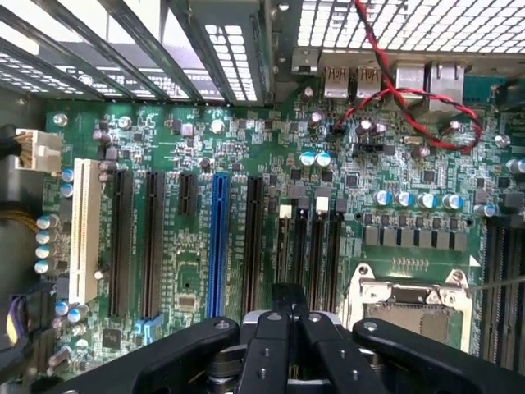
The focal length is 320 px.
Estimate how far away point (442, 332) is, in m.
0.193
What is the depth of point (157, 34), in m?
0.114
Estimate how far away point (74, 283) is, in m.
0.189
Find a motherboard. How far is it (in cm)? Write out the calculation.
Location: (181, 208)
Endpoints: (41, 237), (496, 210)
Size in pixels = √((496 - 41)² + (237 - 210)²) = 456 px
Physical size ≈ 27.0 cm
Depth = focal length × physical size / size in pixels = 320 × 27.0 / 456 = 18.9 cm
